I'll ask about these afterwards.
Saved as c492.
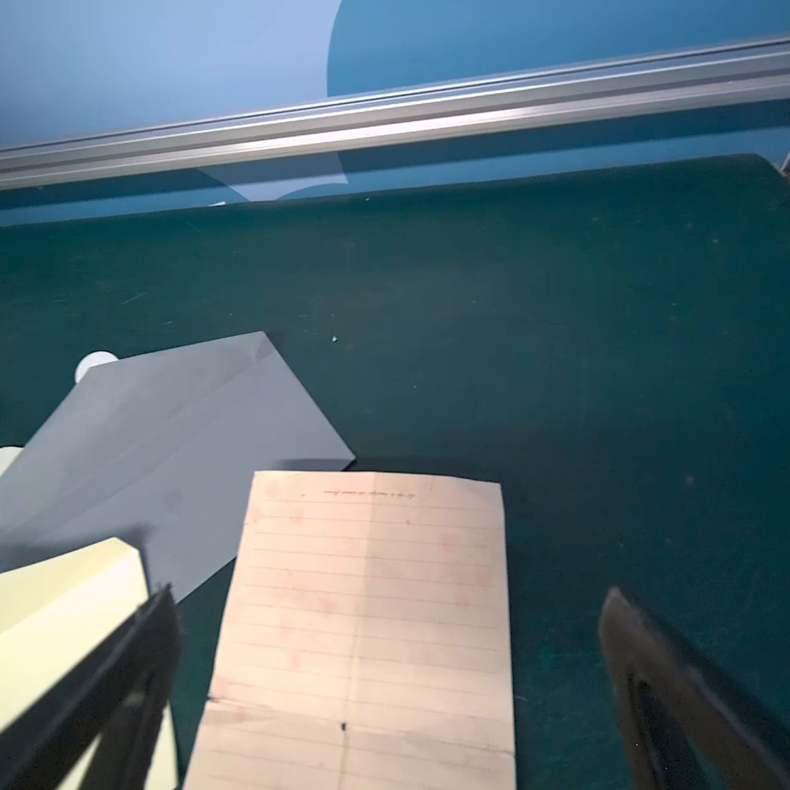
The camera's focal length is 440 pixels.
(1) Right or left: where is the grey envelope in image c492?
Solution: left
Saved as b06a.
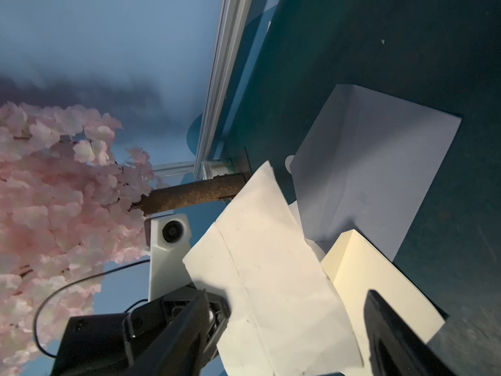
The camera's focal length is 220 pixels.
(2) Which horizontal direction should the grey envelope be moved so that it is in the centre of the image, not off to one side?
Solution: left
